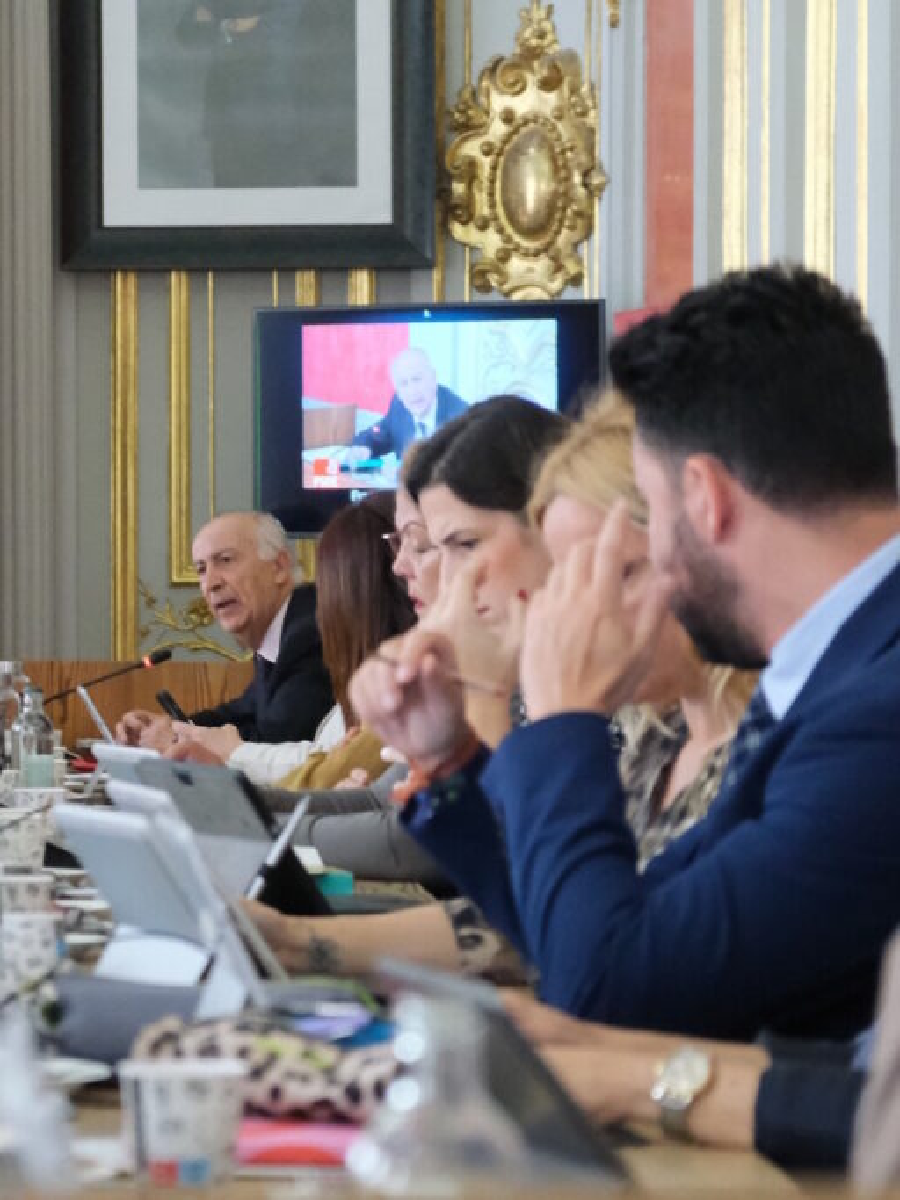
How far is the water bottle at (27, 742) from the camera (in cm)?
660.0
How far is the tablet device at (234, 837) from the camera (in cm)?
498.5
